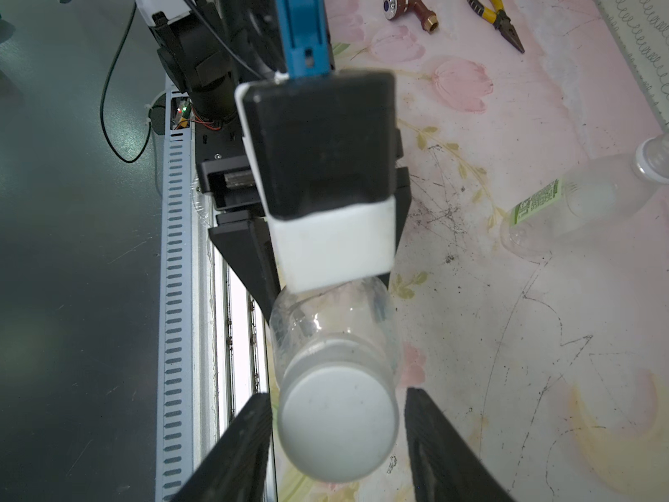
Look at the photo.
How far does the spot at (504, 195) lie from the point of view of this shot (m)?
I'd estimate 0.437 metres.
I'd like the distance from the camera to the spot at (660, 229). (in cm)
43.6 centimetres.
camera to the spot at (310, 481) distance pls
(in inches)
The spot at (310, 481) sits about 13.0 inches away.
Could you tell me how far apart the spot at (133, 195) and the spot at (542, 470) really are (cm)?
About 63.3 centimetres apart.
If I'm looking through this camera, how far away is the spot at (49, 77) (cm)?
The camera is 44.8 centimetres from the spot at (49, 77).
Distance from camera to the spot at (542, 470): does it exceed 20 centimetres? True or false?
True
